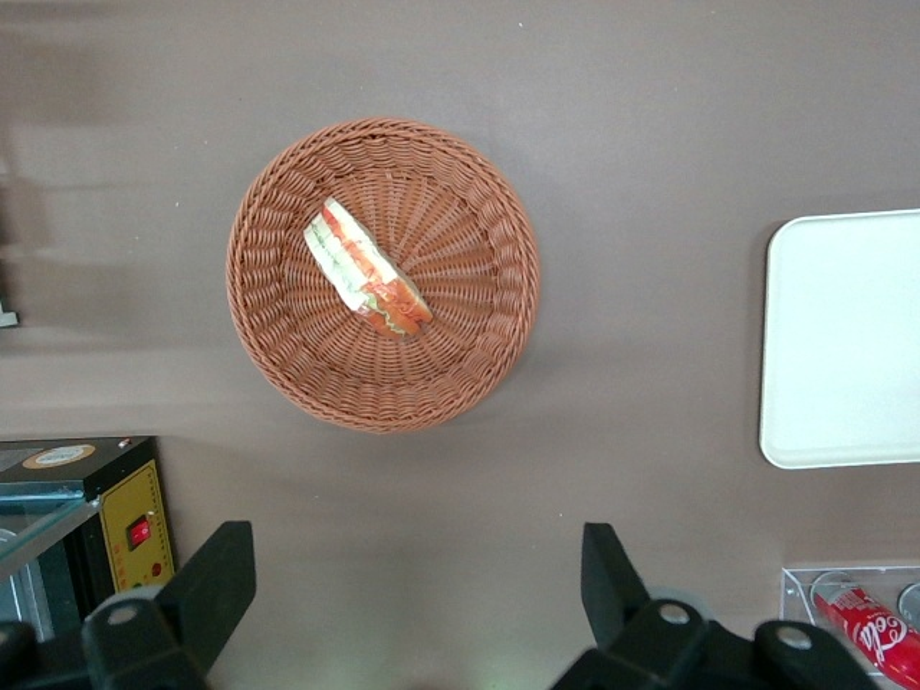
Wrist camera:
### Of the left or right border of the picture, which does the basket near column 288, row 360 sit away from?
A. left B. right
B. right

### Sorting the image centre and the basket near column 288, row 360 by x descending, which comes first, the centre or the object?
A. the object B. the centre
B. the centre

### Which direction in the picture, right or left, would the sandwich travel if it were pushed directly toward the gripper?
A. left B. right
B. right

